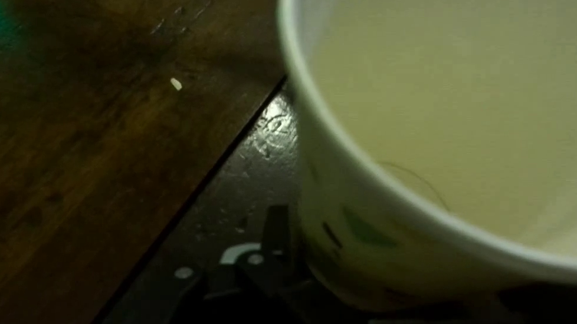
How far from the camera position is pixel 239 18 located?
237 mm

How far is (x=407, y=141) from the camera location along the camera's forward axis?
0.161m

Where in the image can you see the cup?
(372, 225)

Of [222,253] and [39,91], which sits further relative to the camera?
[39,91]

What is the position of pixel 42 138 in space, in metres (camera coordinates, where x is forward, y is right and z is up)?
(0.197, -0.109, 0.010)

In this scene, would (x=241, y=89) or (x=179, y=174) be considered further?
(x=241, y=89)

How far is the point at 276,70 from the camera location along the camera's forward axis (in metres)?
0.216

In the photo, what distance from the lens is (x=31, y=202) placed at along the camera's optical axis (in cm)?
17.9

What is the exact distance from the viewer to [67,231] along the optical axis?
172mm

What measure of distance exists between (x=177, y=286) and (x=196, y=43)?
0.154 m

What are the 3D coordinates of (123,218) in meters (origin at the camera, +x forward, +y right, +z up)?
(0.174, -0.066, -0.023)

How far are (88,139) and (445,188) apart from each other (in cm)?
15.3

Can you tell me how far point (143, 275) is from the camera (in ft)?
0.529

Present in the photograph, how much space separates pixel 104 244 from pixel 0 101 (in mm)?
98

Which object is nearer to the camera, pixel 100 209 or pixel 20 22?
pixel 100 209

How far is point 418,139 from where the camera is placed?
159 millimetres

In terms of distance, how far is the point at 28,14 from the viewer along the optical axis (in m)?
0.245

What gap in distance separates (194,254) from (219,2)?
0.482 feet
